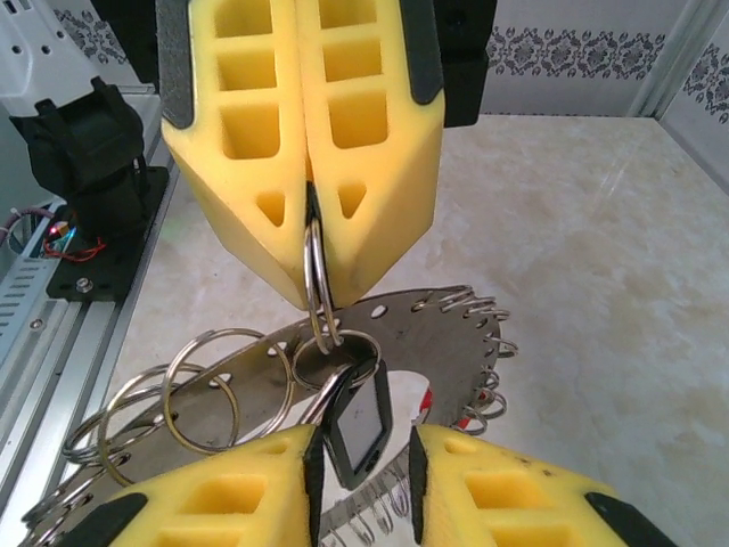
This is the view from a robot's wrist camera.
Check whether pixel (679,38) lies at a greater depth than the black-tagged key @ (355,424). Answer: yes
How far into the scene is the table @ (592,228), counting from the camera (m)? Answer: 0.522 metres
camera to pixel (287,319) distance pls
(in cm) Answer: 40.9 centimetres
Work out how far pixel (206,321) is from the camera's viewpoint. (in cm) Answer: 40.2 centimetres
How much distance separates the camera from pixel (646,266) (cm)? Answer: 48.5 centimetres
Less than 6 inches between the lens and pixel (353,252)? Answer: yes
